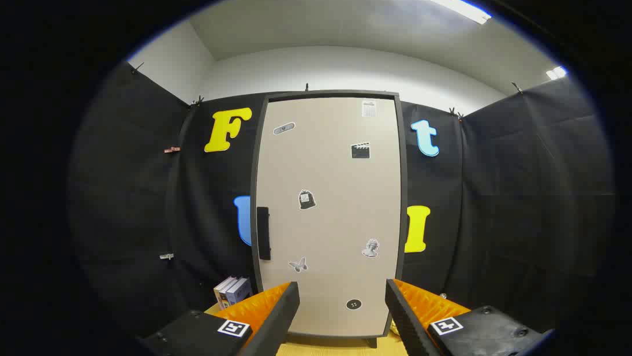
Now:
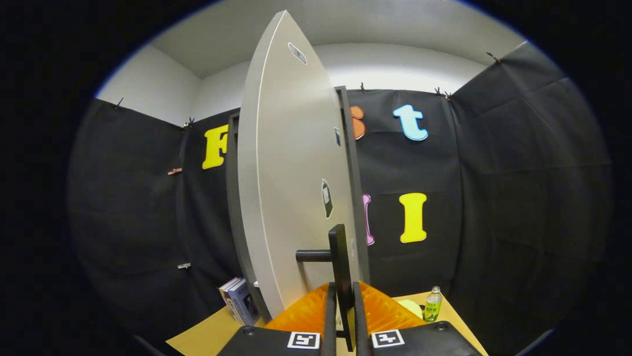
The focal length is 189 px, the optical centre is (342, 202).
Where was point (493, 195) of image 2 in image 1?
[489, 213]
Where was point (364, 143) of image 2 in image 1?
hidden
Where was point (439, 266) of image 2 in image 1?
[432, 274]
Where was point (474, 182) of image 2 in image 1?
[473, 201]
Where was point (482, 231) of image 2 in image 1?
[475, 245]
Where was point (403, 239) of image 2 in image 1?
[405, 249]
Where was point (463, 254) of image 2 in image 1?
[454, 265]
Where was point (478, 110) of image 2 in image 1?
[487, 136]
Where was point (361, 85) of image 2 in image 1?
hidden
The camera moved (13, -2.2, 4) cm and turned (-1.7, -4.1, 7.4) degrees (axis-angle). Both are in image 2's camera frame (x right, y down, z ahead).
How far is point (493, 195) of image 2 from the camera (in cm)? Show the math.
Match in image 1: (489, 213)
Lens distortion: too large to triangulate
Estimated depth ≈ 75.4 cm
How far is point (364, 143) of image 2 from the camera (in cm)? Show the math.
Match in image 1: hidden, so can't triangulate
Estimated depth ≈ 97.5 cm
